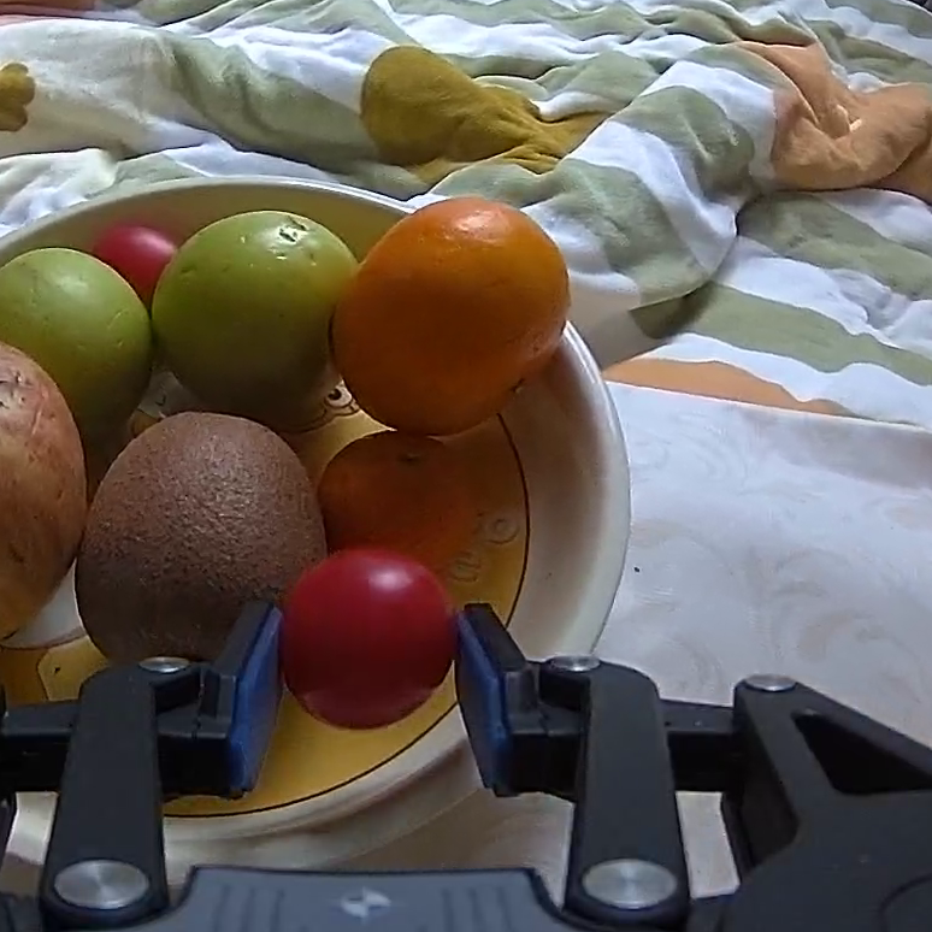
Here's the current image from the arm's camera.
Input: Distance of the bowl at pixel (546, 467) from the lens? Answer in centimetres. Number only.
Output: 21.0
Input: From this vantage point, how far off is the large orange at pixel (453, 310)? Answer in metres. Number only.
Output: 0.189
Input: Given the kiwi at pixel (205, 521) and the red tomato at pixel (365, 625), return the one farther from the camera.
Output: kiwi
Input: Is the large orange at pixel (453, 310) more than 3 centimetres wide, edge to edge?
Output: yes
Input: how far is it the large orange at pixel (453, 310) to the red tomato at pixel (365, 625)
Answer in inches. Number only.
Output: 3.2
